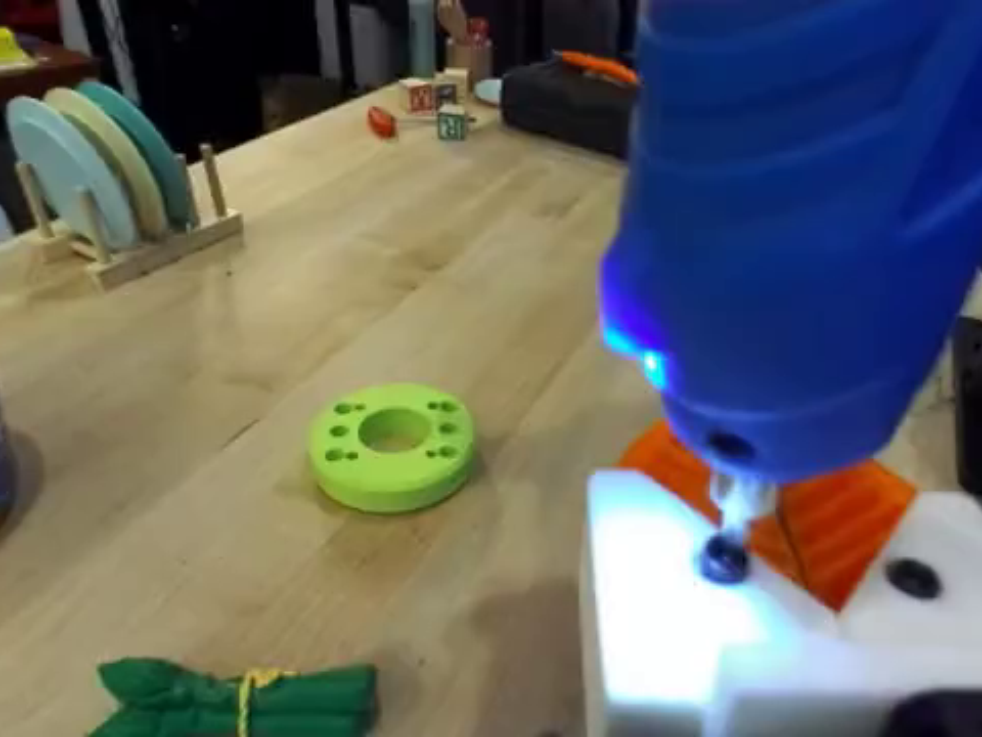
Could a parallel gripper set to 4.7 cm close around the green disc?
No.
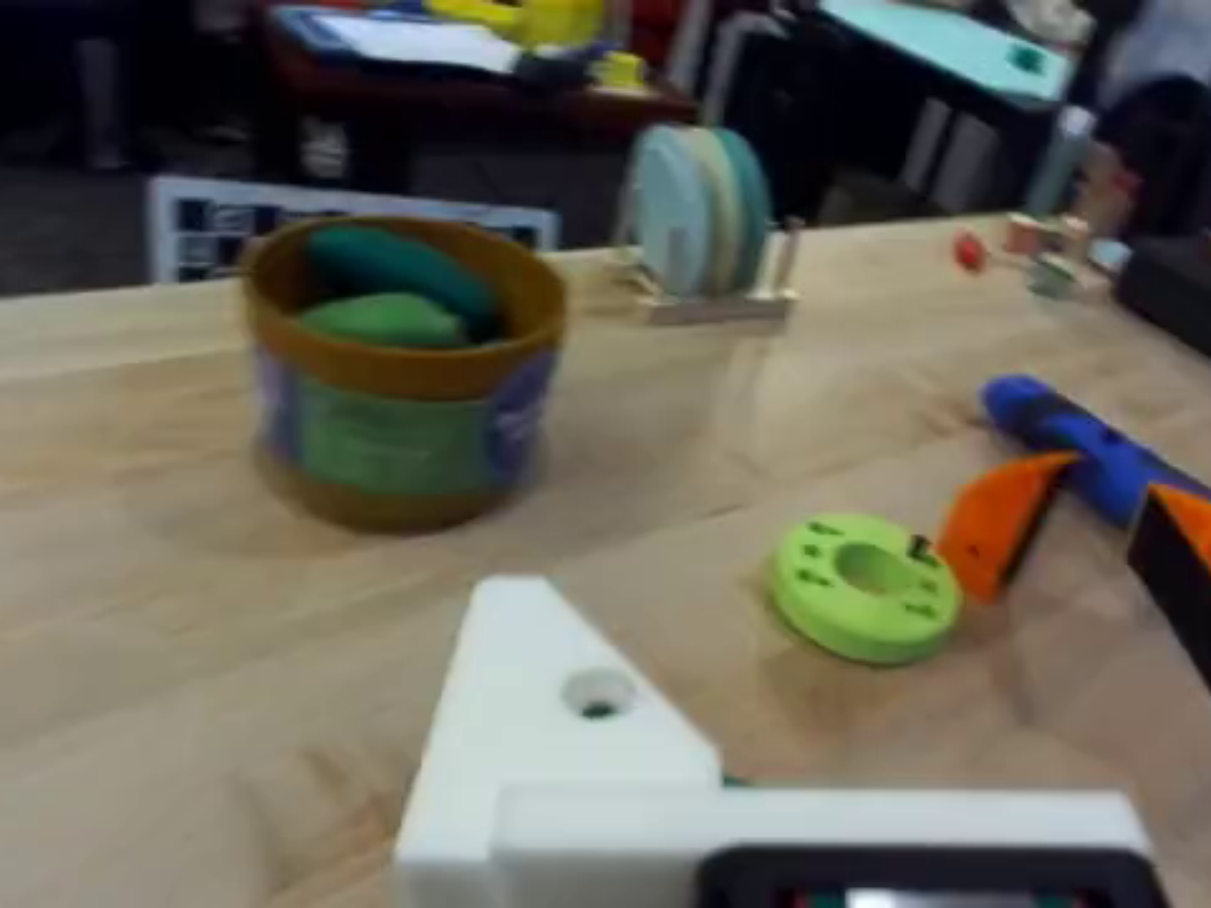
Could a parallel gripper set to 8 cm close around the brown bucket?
No.
